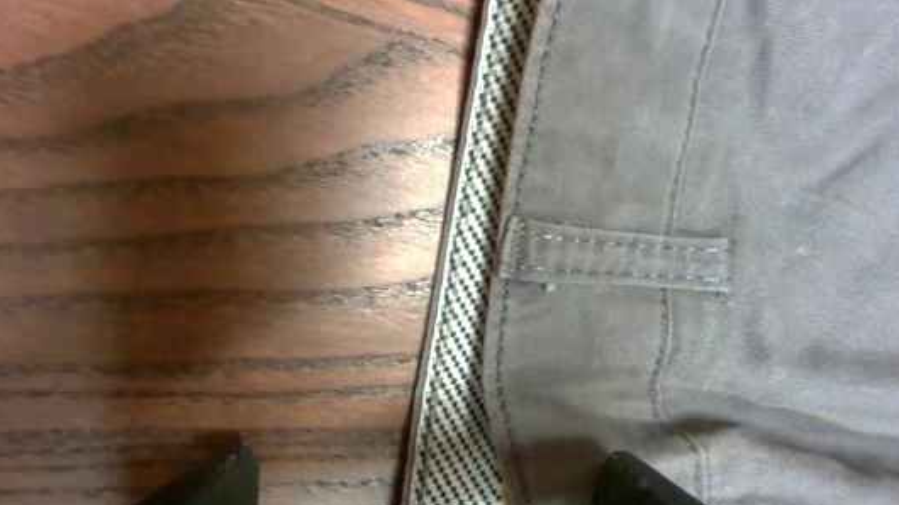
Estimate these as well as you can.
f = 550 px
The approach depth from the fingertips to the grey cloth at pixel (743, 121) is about 5 cm.
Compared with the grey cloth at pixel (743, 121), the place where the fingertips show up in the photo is lower.
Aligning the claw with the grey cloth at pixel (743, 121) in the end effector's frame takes 7 cm to the right and 5 cm up.
